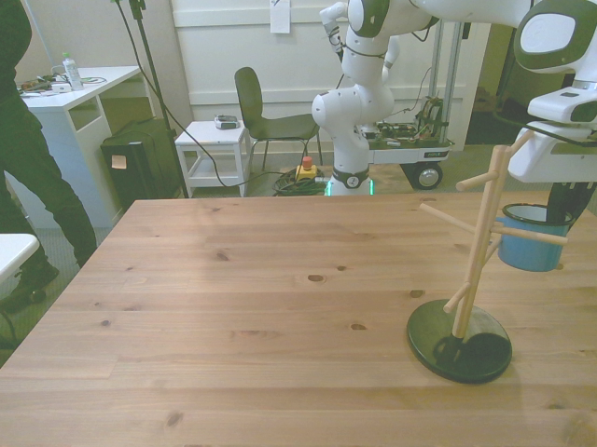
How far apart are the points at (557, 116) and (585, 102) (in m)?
0.031
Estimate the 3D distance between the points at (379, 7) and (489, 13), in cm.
20.6
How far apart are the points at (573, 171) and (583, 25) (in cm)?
17.6
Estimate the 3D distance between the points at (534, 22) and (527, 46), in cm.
2.7
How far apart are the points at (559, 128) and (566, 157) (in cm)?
5.1
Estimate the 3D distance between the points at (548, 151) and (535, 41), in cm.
14.8
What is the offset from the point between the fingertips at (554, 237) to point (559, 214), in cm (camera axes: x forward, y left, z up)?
-2.9, 1.4, 3.3
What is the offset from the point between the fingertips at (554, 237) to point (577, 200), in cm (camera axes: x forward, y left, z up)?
-3.8, -0.6, 5.3
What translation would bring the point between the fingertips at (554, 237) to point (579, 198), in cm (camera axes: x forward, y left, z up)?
-3.9, -0.8, 5.5
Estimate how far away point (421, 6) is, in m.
0.655
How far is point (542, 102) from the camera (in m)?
0.459
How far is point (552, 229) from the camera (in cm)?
53.7
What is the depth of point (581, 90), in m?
0.448
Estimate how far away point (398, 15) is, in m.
0.746
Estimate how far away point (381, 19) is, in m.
0.736
